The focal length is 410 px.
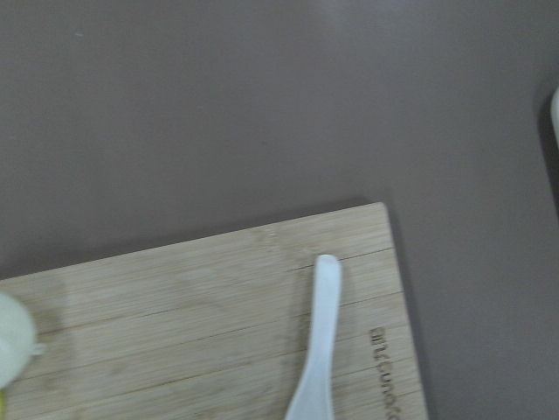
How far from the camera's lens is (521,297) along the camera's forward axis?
310 millimetres

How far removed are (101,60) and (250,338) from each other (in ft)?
0.72

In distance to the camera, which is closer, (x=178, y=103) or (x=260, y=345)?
(x=260, y=345)

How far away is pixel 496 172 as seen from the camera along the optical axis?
1.040ft

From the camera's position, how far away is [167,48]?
0.30m

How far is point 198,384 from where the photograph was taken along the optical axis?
0.858ft

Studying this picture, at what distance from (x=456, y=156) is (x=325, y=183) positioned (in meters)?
0.11

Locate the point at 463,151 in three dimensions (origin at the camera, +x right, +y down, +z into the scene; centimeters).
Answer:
(14.2, -4.7, 31.6)

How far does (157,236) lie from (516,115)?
293mm

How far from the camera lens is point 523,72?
1.076 ft

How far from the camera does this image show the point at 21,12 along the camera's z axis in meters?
0.29

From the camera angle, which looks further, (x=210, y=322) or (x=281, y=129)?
(x=281, y=129)

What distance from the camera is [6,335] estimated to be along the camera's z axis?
8.77 inches

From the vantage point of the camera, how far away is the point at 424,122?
0.31 m

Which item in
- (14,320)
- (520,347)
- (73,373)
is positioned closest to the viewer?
(14,320)

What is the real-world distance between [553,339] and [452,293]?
0.09 meters

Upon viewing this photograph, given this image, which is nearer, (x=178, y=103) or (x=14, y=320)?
(x=14, y=320)

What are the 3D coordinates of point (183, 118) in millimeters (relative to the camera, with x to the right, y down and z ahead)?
(-69, -68, 293)

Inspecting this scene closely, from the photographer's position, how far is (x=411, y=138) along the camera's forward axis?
312 millimetres

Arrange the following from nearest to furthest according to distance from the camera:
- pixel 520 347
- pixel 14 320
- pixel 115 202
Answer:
pixel 14 320 → pixel 115 202 → pixel 520 347

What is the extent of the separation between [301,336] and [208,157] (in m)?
0.14

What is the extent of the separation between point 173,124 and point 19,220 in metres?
0.12

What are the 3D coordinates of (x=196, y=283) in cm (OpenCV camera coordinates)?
(-5.5, 4.7, 26.8)
